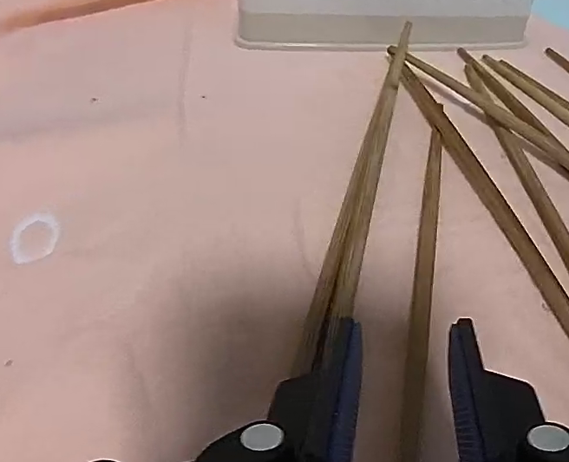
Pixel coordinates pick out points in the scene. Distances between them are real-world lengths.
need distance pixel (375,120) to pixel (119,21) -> They're about 7.8 in apart.
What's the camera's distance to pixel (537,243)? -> Estimated at 8.1 in.
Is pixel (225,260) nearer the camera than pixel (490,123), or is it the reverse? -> Pixel (225,260), it seems.
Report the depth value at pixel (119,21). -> About 13.2 in from the camera.
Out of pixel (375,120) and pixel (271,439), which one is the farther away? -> That's pixel (375,120).
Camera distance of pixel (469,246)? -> 8.1 in or so.
